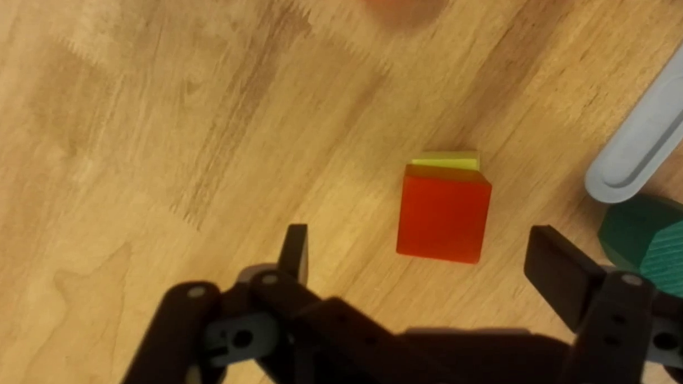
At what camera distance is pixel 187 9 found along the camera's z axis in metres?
0.211

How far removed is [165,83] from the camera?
22.2 centimetres

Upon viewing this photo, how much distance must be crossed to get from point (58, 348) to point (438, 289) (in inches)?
10.05

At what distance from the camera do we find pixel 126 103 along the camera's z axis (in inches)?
8.98

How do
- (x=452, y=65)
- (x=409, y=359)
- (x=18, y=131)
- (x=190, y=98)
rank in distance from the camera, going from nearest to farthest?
(x=409, y=359) → (x=452, y=65) → (x=190, y=98) → (x=18, y=131)

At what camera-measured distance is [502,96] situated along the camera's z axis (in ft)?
0.645

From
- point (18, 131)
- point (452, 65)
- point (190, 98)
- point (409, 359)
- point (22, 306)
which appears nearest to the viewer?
point (409, 359)

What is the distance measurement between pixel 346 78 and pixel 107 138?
142 mm

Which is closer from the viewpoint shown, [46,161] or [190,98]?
[190,98]

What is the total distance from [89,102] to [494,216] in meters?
0.230

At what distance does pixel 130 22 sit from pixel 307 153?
11.7 cm

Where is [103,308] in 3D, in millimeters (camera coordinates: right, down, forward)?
(-153, 75, 263)

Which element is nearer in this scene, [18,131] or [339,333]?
[339,333]

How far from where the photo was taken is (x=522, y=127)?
0.198m

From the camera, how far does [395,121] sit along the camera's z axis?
207mm

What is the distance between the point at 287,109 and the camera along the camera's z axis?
214 millimetres

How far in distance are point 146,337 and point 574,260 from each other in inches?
4.84

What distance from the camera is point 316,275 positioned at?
23.3cm

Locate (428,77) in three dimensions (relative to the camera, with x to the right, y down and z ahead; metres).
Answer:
(0.042, -0.056, 0.200)

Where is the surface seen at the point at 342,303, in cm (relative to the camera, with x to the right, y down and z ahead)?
(0.0, 2.6, 9.7)

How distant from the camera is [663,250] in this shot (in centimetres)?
16.5

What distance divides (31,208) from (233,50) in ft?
0.545
